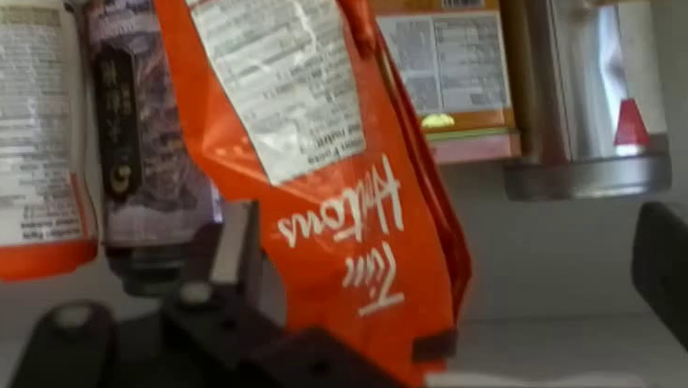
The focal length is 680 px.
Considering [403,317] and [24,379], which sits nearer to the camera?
[24,379]

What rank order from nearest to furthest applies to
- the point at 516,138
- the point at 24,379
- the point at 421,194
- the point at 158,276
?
the point at 24,379 → the point at 421,194 → the point at 516,138 → the point at 158,276

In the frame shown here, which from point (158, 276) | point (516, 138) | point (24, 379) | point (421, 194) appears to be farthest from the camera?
point (158, 276)

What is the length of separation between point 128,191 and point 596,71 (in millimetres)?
225

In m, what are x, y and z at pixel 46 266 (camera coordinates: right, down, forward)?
(-0.139, 0.034, 0.316)

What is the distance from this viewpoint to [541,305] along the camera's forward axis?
0.367 m

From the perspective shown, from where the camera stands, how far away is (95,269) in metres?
0.438

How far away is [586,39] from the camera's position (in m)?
0.297

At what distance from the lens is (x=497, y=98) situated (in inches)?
11.62

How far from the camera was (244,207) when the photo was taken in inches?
5.93

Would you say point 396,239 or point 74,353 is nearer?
point 74,353

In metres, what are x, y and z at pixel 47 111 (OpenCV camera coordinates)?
(-0.143, -0.040, 0.321)

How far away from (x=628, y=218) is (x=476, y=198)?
7.6cm

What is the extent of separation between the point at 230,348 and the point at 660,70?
29.5 cm

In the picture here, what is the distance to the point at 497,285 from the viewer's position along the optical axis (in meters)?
0.371

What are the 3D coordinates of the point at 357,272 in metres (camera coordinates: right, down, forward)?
(0.004, 0.026, 0.229)

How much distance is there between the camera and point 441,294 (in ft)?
0.744

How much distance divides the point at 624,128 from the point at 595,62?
0.031 meters

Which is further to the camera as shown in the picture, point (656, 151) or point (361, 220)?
point (656, 151)

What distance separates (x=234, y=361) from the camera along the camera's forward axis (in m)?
0.100

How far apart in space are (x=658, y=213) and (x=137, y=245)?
9.79 inches

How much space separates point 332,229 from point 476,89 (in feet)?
0.340

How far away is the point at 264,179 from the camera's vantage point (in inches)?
9.23
